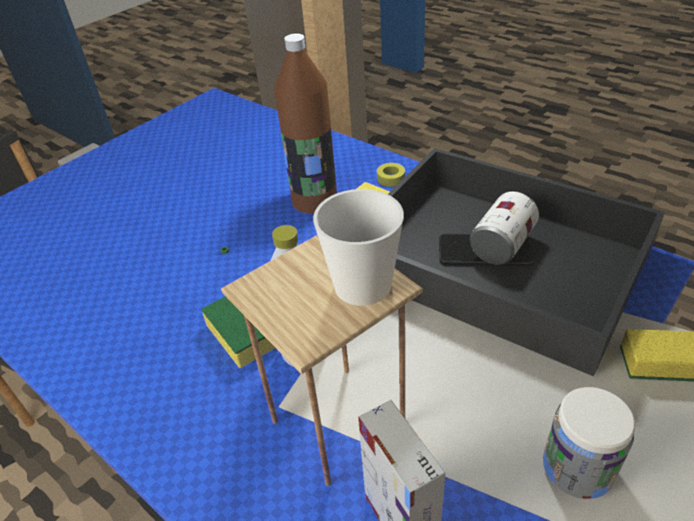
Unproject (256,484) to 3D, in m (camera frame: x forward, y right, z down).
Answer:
(0.701, -0.108, 0.267)

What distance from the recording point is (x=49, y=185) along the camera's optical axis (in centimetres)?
122.6

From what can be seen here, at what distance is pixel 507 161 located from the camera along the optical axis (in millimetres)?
2835

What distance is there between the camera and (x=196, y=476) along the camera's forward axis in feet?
2.345

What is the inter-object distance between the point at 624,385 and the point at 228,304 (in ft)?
1.832

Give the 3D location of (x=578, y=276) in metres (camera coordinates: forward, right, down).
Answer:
(0.919, 0.361, 0.025)

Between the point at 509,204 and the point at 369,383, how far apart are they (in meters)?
0.367

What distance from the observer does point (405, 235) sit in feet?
3.351

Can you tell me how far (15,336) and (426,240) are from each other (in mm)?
674

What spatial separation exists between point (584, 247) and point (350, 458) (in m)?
0.531

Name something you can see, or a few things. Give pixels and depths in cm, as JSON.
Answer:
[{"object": "cup", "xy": [364, 260], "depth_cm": 52.1}, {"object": "sponge", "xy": [658, 354], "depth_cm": 75.7}, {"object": "bottle", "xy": [305, 128], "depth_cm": 97.4}]

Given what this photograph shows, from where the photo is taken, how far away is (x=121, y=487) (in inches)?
67.36

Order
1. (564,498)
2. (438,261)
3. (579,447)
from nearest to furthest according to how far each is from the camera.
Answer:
(579,447) < (564,498) < (438,261)

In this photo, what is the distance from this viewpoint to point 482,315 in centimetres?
83.7

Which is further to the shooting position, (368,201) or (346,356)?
(346,356)

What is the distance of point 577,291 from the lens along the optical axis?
35.28 inches

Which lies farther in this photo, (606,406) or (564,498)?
(564,498)

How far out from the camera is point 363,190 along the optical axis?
563mm
